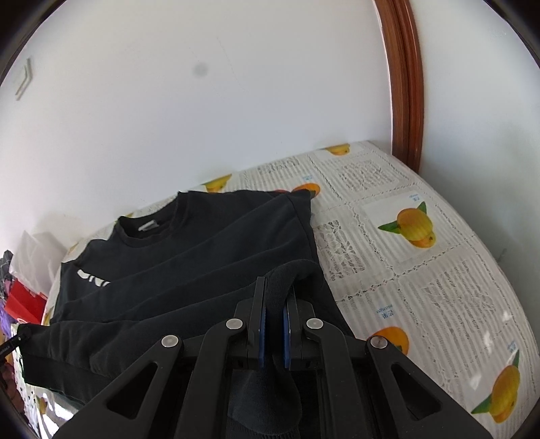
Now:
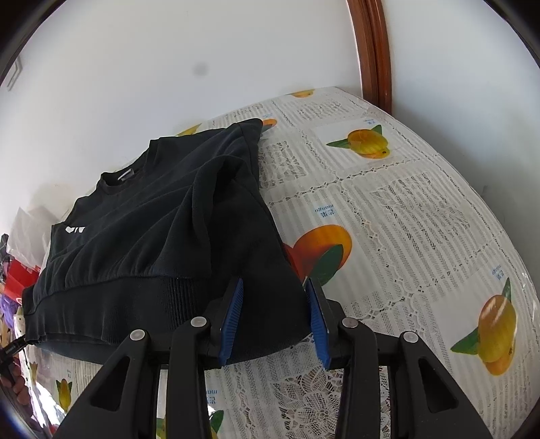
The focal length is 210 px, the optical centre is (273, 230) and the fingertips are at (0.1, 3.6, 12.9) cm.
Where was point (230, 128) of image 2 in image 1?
[277, 198]
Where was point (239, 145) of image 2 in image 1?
[297, 231]
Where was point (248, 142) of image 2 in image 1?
[304, 226]
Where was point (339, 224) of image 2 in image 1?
[398, 326]
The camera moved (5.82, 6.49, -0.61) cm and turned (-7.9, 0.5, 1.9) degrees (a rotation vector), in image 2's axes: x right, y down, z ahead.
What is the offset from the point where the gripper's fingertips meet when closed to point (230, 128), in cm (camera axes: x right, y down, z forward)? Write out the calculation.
Match in image 1: (277, 198)
Lens distortion: too large to triangulate
Estimated depth ≈ 24.7 cm
Right of the camera ≈ -5.7 cm
Down from the camera ≈ -13.4 cm
From the fingertips = (right, down, depth) − fingertips = (-5.7, -13.4, 24.7) − (0.1, 3.6, 12.9) = (-5.8, -17.0, 11.8) cm
Between the fingers? no
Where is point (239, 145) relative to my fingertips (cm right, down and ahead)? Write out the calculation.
Match in image 1: (297, 231)
Lens distortion: too large to triangulate
Estimated depth ≈ 21.4 cm
Right of the camera ≈ -3.7 cm
Down from the camera ≈ -9.3 cm
From the fingertips = (right, down, depth) − fingertips = (-3.7, -9.3, 21.4) − (0.1, 3.6, 12.9) = (-3.8, -12.9, 8.5) cm
Between the fingers? no
